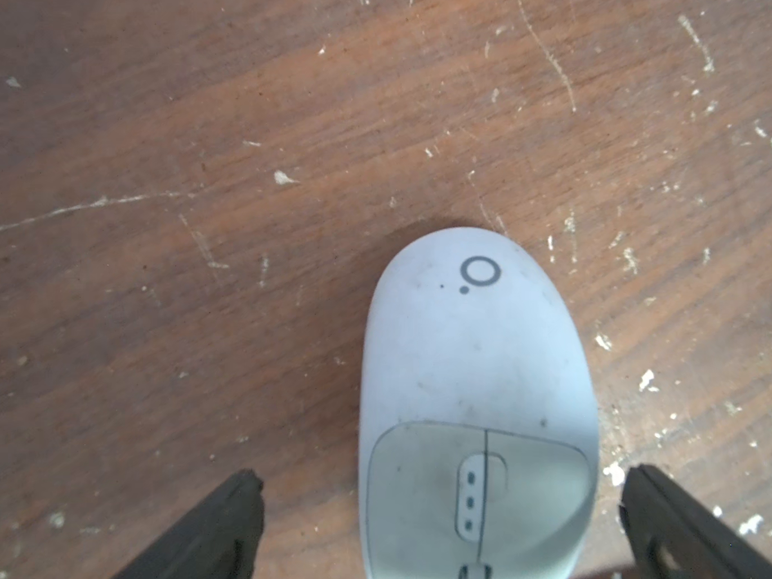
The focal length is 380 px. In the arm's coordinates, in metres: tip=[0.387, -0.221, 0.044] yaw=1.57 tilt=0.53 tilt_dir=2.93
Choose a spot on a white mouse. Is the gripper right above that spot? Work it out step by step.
White mouse: at (478, 402)
Spot straight below the gripper: (435, 486)
Gap right in the image ≈ 0.009 m
Gap up in the image ≈ 0.021 m
Image right, in the arm's axes = (cos(yaw), sin(yaw)) = (cos(1.57), sin(1.57)) = (0.001, 1.000)
Image up, in the arm's axes = (-sin(yaw), cos(yaw)) = (-1.000, 0.001)
Move = gap right × image right + gap up × image up = 0.009 × (0.001, 1.000) + 0.021 × (-1.000, 0.001) = (-0.021, 0.009) m
New position = tip + move = (0.387, -0.221) + (-0.021, 0.009) = (0.366, -0.212) m
Distance to move = √((-0.021)² + 0.009²) = 0.023 m
Lined up (within 0.02 m)? 0.023 ≥ 0.02, so no
